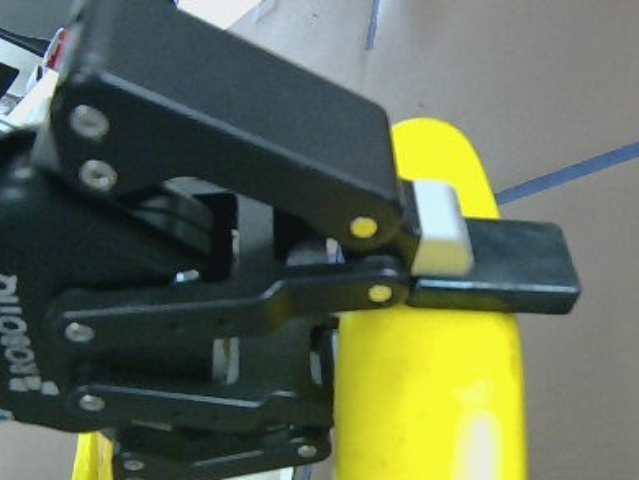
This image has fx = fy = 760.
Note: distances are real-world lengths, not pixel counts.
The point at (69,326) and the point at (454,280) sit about 82 mm from each other.
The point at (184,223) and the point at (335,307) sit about 36 mm from each other.
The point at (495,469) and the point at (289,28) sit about 754 mm from each other.
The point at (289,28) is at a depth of 850 mm.
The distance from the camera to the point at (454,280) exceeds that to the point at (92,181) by 22 mm.
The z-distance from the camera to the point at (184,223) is 158 mm.
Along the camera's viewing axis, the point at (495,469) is 152 mm out.
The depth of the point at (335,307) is 162 mm.
